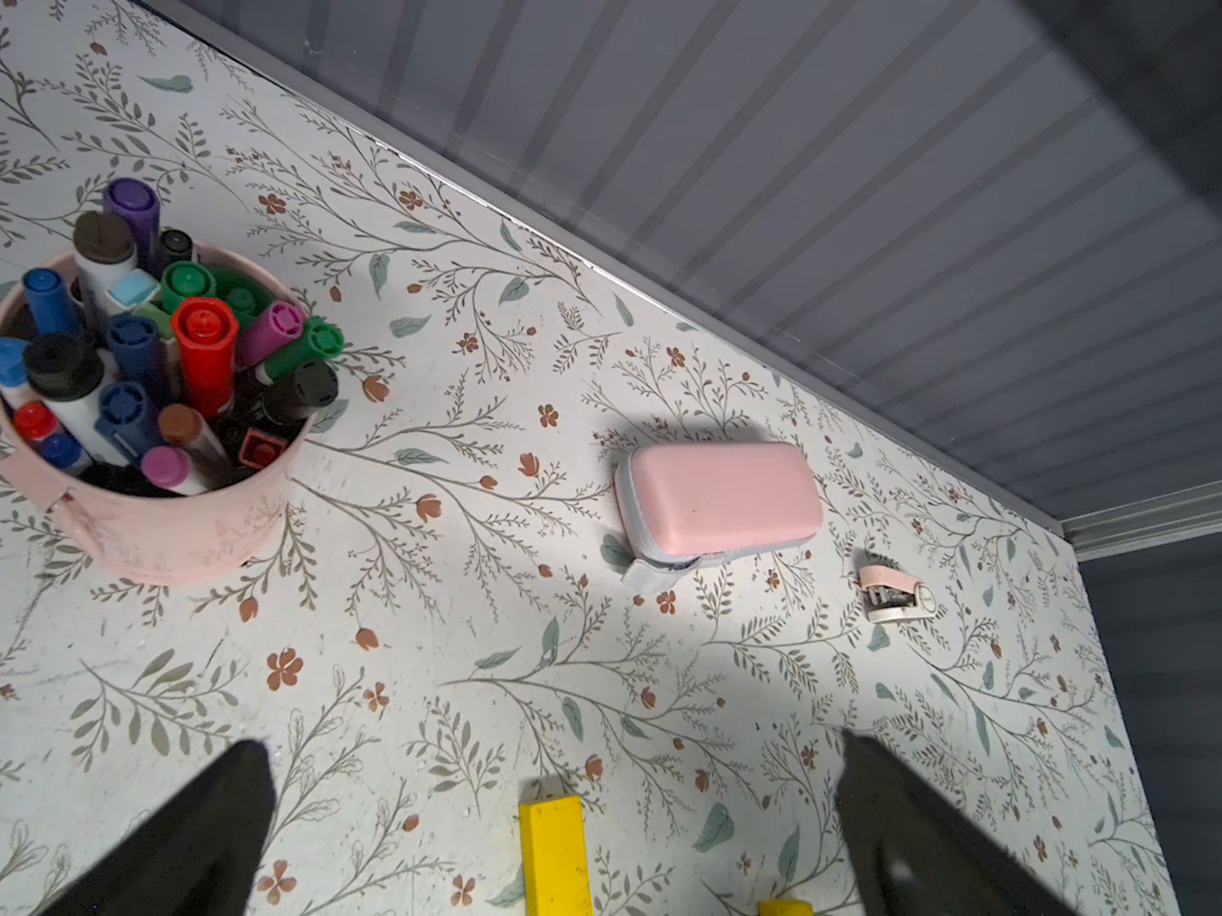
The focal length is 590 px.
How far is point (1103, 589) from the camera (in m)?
0.71
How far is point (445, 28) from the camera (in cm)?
39.2
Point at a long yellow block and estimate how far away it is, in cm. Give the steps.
Pixel: (554, 832)
Opposite edges: (524, 882), (587, 876)
Size in pixels = sqrt((587 - 524)^2 + (882 - 876)^2) = 63 px
Physical size ≈ 3.1 cm
Depth = focal length * physical size / size in pixels = 590 * 3.1 / 63 = 29.0 cm
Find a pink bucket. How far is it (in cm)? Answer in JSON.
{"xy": [153, 538], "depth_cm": 19.9}
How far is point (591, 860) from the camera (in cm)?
30.3
